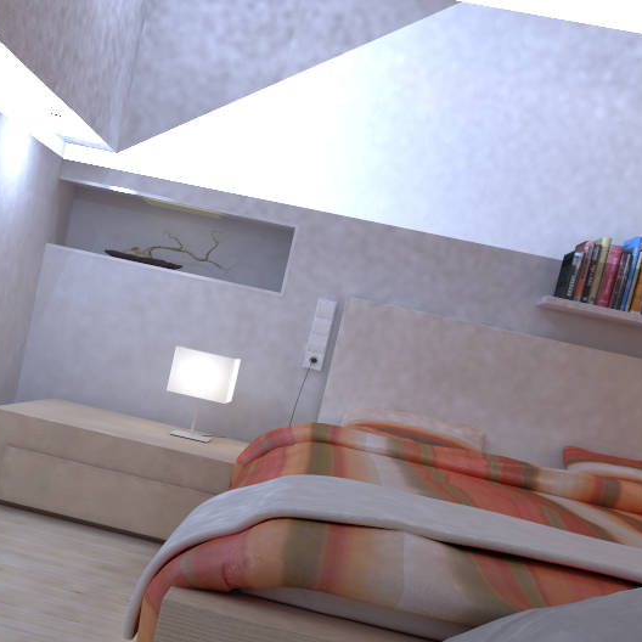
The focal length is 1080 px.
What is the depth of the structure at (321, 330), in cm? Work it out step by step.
Edge pixels: (327, 299), (310, 369)
Actual size ≈ 29.8 cm
Size in the image = √((327 − 310)² + (369 − 299)²) = 72 px
Depth = focal length × actual size ÷ size in the image = 1080 × 29.8 ÷ 72 = 447.0 cm
